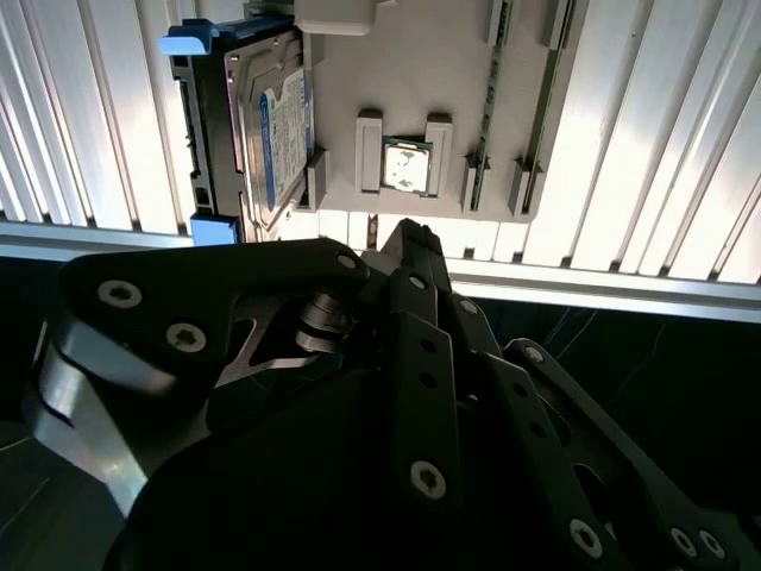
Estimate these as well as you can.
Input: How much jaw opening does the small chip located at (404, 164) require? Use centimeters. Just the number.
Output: 3.3
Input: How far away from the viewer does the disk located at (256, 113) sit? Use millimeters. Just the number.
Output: 208
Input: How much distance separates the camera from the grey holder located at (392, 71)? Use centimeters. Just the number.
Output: 30.8
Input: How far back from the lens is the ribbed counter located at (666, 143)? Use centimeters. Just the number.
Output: 32.5
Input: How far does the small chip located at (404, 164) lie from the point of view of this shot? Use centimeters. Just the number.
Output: 33.3
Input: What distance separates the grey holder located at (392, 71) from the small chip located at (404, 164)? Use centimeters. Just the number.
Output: 6.1
